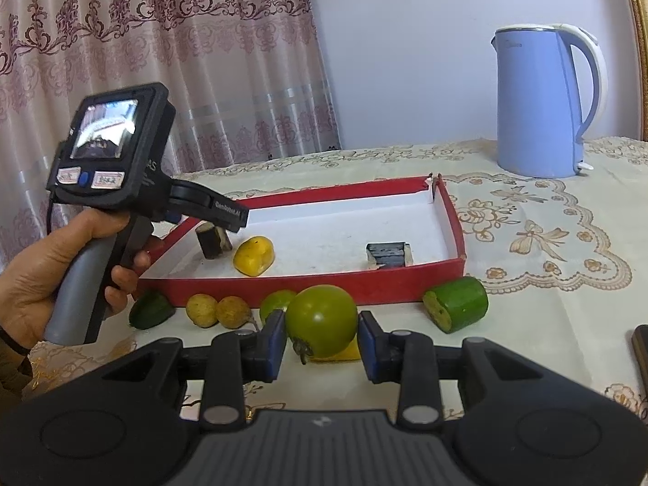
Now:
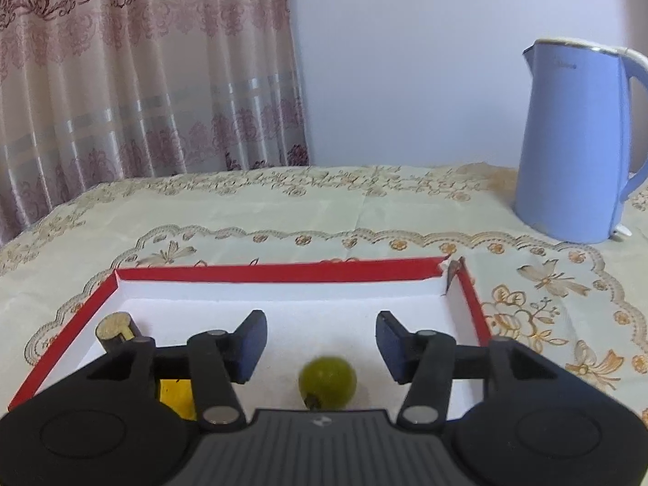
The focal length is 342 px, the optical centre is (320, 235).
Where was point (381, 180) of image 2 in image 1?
[396, 153]
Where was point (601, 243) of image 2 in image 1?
[567, 178]
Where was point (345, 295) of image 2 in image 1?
[363, 206]
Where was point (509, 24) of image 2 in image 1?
[506, 22]
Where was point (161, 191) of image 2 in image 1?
[221, 175]
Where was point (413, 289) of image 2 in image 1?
[409, 199]
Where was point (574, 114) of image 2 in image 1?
[525, 79]
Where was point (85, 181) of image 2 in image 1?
hidden
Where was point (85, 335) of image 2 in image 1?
[179, 245]
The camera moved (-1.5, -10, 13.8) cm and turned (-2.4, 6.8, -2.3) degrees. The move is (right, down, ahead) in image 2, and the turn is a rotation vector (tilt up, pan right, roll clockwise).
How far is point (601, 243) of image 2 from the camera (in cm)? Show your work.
Match in image 1: (567, 178)
Lens distortion: too large to triangulate
Depth by eye ≈ 30.1 cm
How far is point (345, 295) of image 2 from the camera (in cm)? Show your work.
Match in image 1: (363, 206)
Lens distortion: small
With the camera's turn undone = (363, 206) rotated by (2.4, -6.8, 2.3) degrees = (324, 193)
Disparity in y = 193 − 295 = -102 px
Pixels from centre = 193 − 235 = -42 px
Depth = (focal length × move down − pixels from centre × move ahead) ÷ disparity = (342 × (-10) − (-42) × 13.8) ÷ (-102) = (-3420 − (-579.6)) ÷ (-102) = -2840.4 ÷ (-102) = 27.8 cm
